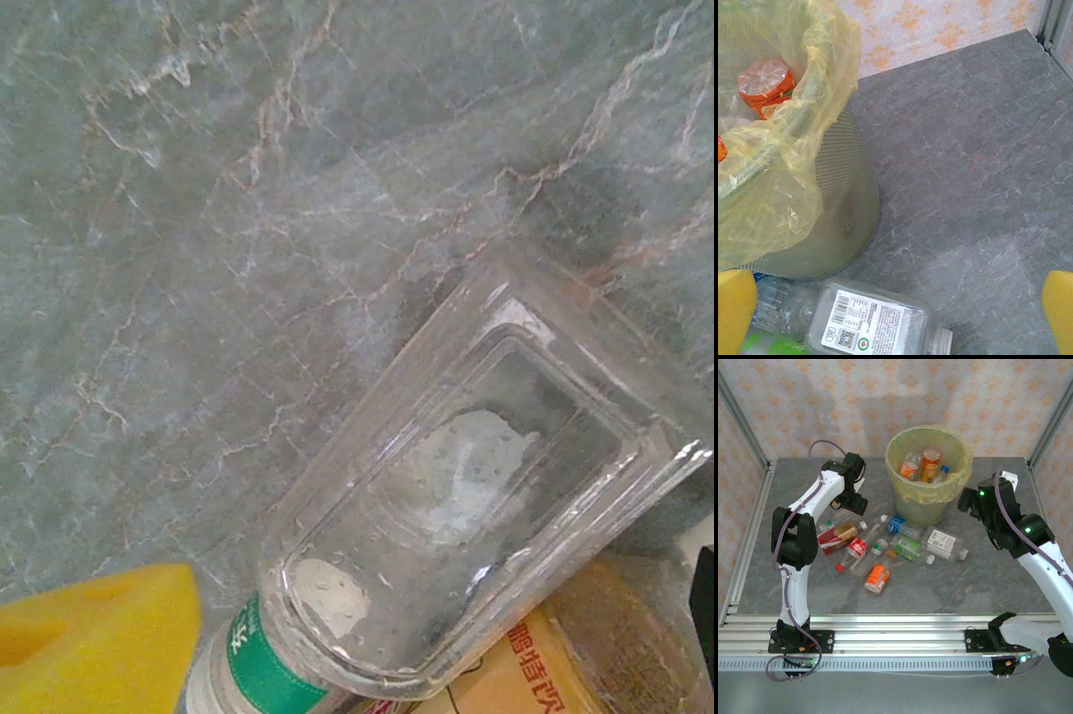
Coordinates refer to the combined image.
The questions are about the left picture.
Relative to the gripper's fingertips, the green label at column 268, row 668 is positioned 0.044m to the left, 0.065m down and 0.030m forward.
In the tool frame, the up-or-down offset from the tool line to the yellow-labelled bottle at column 561, row 655 is 0.040m down.
Measured against the claw, the yellow-labelled bottle at column 561, row 655 lies right.
Ignoring sideways offset, the yellow-labelled bottle at column 561, row 655 is ahead of the fingertips along the gripper's pointing direction by 0.016m.
